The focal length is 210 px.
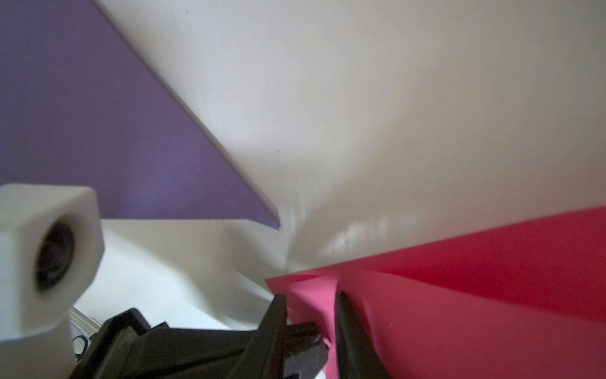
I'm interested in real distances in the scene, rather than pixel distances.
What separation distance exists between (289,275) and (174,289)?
0.112 meters

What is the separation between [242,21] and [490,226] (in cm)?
9.1

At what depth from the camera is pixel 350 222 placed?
78 mm

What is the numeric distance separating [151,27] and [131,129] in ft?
0.145

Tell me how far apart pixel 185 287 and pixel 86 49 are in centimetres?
13.5

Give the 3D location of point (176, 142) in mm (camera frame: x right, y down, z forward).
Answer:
(-58, -18, 94)

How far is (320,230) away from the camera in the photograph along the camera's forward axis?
0.084 meters

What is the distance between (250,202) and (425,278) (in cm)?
7.1

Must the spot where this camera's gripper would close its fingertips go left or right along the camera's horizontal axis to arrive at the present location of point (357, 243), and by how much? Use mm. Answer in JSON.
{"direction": "right", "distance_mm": 18}

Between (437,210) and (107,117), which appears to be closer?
(437,210)

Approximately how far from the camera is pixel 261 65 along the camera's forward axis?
6.6cm

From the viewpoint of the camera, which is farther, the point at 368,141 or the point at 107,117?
the point at 107,117

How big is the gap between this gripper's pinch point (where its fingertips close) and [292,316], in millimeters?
26

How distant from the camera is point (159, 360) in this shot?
0.096m

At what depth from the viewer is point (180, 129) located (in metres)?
0.090

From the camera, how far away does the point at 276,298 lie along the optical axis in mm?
90

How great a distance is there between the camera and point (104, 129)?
103 millimetres

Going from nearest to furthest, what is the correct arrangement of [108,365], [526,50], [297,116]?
[526,50], [297,116], [108,365]

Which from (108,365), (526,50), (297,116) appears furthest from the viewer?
(108,365)

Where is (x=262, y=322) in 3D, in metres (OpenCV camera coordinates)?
(-0.016, 0.047, 0.078)

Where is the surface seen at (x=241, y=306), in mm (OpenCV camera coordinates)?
(-40, 68, 129)

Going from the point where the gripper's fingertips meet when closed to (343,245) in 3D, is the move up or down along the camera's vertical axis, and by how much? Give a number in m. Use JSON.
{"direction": "up", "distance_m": 0.029}

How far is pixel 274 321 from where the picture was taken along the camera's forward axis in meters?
0.078

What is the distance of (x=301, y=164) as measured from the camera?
76mm

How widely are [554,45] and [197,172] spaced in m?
0.116

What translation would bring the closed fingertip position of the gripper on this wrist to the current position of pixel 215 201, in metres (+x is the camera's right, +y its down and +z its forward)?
(-0.044, -0.044, 0.005)
